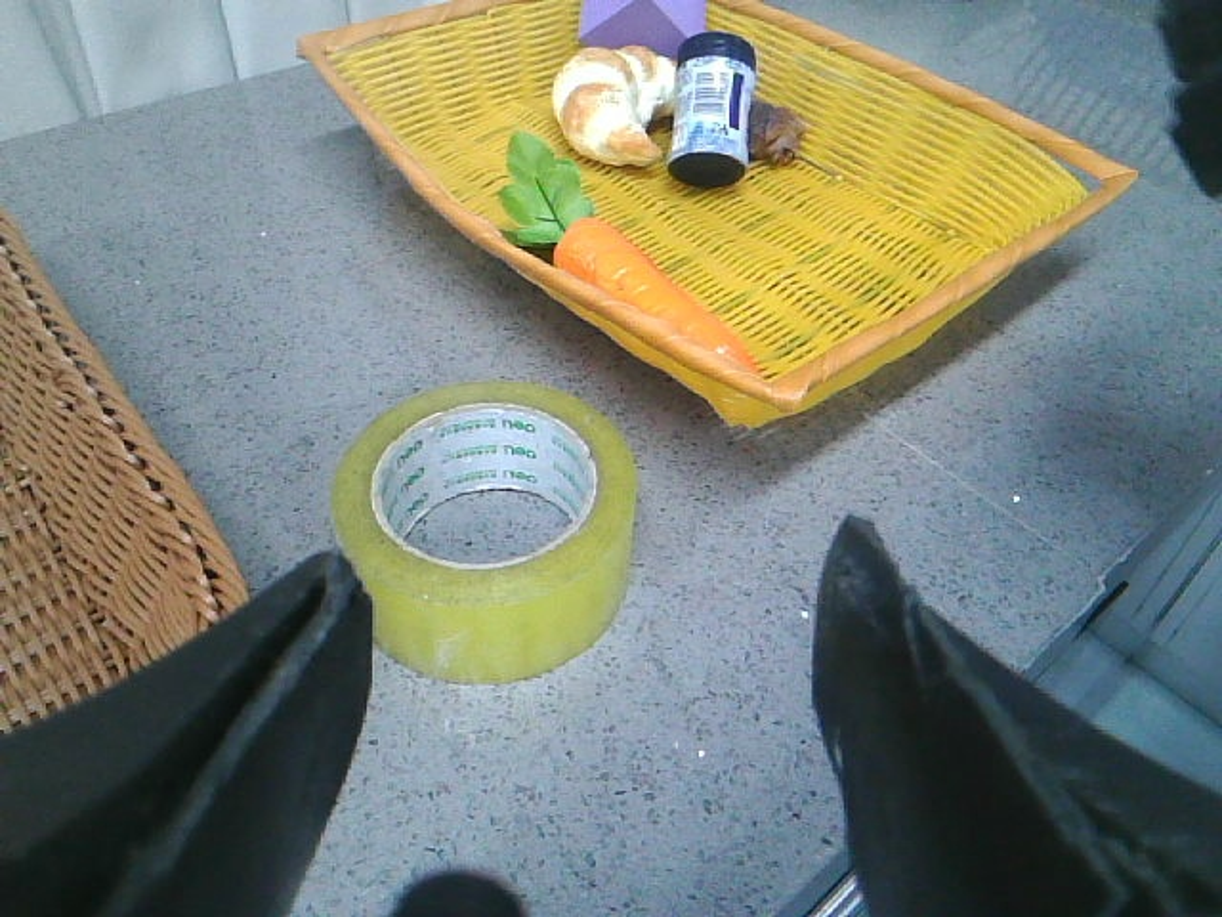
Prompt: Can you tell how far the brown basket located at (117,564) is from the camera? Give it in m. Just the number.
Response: 0.323

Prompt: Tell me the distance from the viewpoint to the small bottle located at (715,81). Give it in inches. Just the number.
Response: 21.4

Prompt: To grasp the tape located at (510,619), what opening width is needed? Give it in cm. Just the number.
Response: 10.1

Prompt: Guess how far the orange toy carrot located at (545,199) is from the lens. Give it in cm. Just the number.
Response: 48.9

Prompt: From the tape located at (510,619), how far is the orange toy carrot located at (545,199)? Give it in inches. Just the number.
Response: 10.0

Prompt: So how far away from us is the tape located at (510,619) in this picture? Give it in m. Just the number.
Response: 0.311

